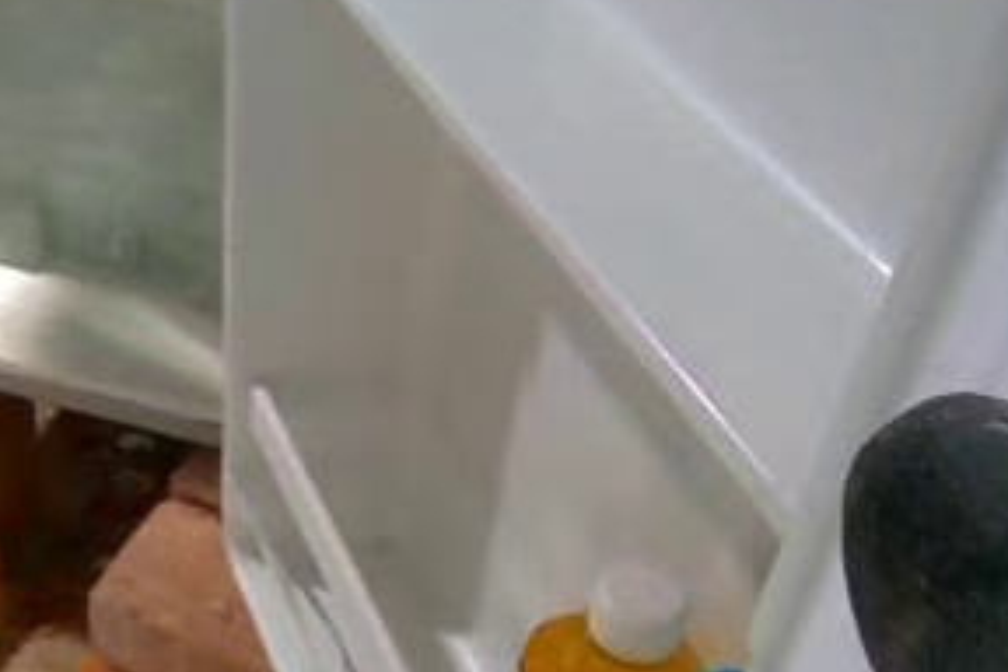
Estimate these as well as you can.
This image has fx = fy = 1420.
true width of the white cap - 31 mm
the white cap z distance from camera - 464 mm
